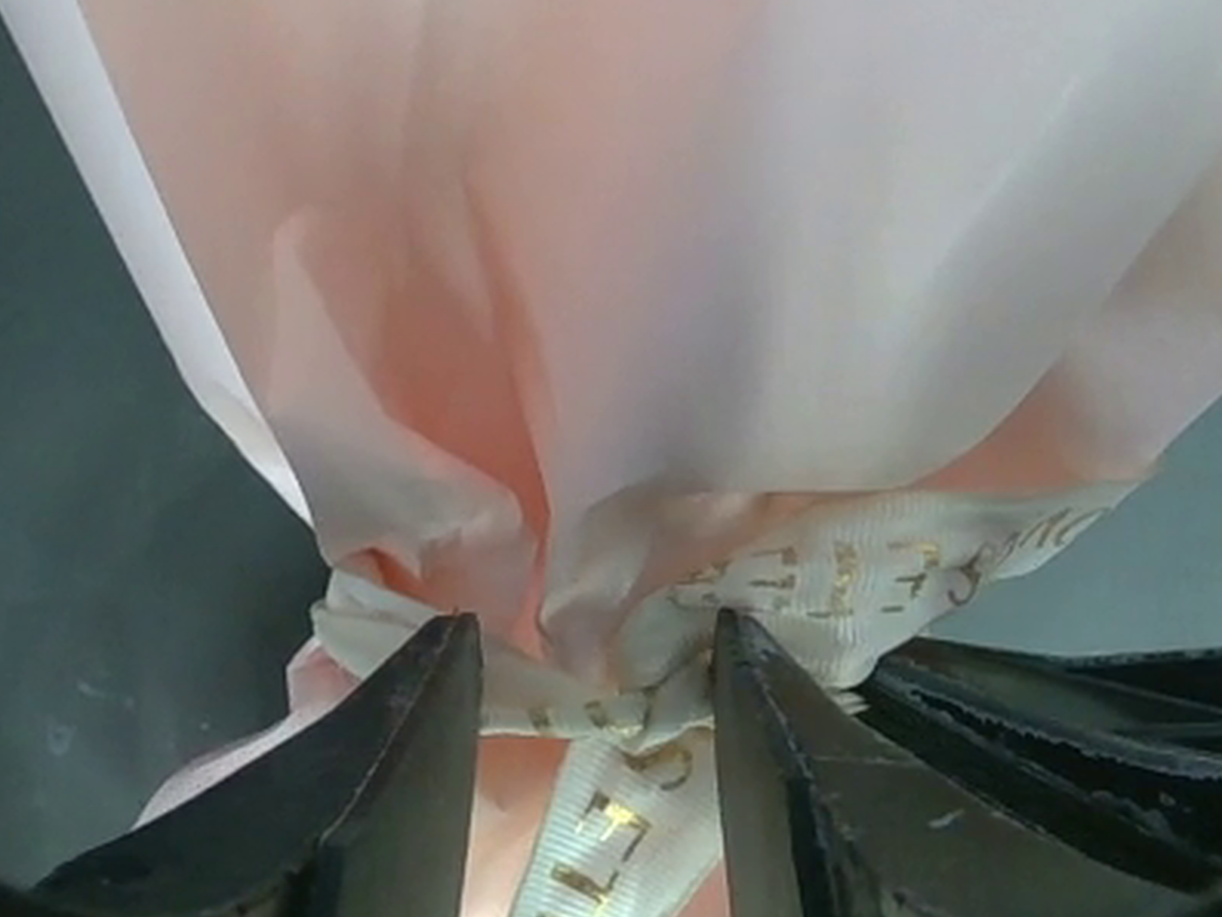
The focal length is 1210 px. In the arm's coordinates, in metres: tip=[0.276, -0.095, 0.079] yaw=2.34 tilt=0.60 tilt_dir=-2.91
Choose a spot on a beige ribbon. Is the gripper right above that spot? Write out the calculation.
Beige ribbon: at (598, 832)
Where the gripper would land: (592, 649)
Gap right in the picture ~ -0.003 m
Gap up in the picture ~ -0.021 m
Picture right, in the arm's axes = (cos(yaw), sin(yaw)) = (cos(2.34), sin(2.34)) = (-0.696, 0.718)
Picture up, in the arm's axes = (-sin(yaw), cos(yaw)) = (-0.718, -0.696)
Move = gap right * picture right + gap up * picture up = -0.003 * (-0.696, 0.718) + (-0.021) * (-0.718, -0.696) = (0.017, 0.012) m
New position = tip + move = (0.276, -0.095) + (0.017, 0.012) = (0.293, -0.083) m
Length of the move = sqrt(0.017**2 + 0.012**2) = 0.021 m
Lined up (within 0.02 m)? 0.021 >= 0.02, so no
